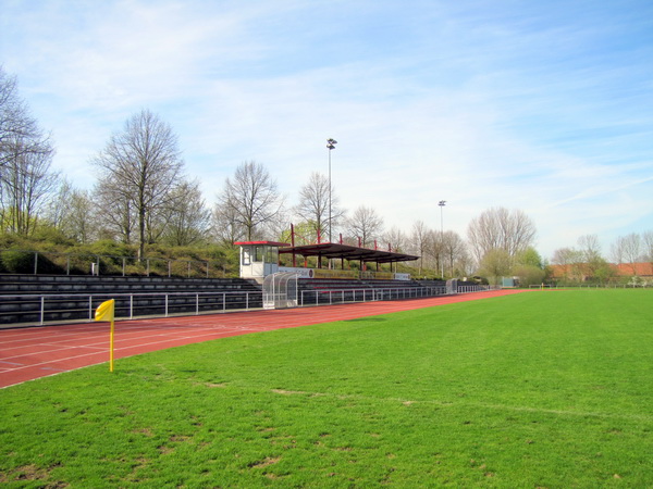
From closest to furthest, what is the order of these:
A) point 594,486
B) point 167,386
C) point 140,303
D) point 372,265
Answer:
point 594,486
point 167,386
point 140,303
point 372,265

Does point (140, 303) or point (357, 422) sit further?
point (140, 303)

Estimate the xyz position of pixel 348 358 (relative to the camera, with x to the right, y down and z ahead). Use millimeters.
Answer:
(489, 2492, 9492)

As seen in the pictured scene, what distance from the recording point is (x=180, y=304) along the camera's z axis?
22562 millimetres

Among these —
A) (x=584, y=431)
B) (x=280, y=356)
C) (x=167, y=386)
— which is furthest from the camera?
(x=280, y=356)

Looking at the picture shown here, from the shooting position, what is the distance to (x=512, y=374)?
7.63 meters

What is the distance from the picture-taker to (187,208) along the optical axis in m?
45.8

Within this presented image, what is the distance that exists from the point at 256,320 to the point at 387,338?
9221 millimetres

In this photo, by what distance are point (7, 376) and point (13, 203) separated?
33918 mm

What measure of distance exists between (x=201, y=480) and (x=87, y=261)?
28047 mm

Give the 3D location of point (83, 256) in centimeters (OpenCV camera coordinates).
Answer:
(-1558, 80, 2775)

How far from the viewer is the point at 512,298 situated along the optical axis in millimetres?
41375

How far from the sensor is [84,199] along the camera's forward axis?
134 feet

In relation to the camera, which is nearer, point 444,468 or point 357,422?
point 444,468

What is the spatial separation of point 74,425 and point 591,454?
559cm

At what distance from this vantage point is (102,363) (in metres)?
9.06

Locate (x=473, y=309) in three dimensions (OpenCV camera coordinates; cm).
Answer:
(858, 377, 2522)

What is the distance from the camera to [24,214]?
35750mm

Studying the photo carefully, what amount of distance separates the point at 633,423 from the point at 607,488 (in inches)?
79.4

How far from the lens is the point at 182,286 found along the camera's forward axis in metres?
27.0

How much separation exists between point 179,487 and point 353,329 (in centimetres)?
1172

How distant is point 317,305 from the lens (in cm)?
3091

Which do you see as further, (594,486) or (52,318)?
(52,318)
